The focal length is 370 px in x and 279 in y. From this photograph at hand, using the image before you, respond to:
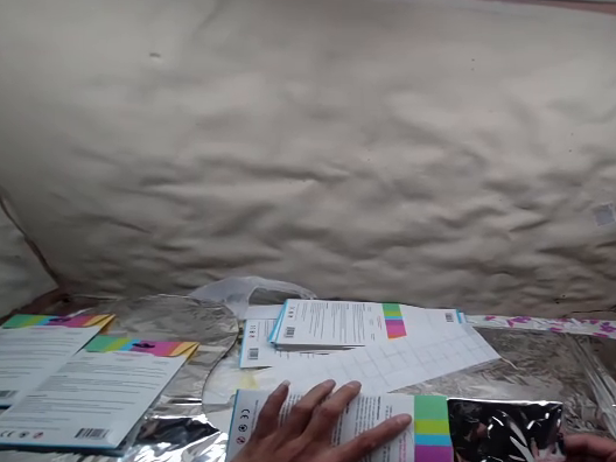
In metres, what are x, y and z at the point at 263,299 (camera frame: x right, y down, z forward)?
(-0.078, 0.160, 0.673)

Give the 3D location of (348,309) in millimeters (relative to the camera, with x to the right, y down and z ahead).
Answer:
(66, 173, 610)

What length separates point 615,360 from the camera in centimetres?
45.4

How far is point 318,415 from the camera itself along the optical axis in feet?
0.911

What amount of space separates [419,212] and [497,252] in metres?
0.153

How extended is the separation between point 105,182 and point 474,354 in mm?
616

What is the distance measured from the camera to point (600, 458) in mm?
215

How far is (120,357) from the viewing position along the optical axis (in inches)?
20.62

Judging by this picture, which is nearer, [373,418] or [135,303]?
[373,418]

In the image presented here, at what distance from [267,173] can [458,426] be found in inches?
18.51

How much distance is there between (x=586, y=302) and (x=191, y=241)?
706 millimetres

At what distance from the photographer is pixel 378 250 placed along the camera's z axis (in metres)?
0.590

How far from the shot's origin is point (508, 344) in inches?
20.72

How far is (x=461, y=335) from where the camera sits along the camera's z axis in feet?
1.755

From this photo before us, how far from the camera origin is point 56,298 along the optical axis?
72.1cm

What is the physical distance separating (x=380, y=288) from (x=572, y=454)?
42.7cm

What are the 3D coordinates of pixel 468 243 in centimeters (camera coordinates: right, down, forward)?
(24.6, 1.9, 53.9)

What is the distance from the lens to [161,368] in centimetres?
49.9

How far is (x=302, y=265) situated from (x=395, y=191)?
220 mm
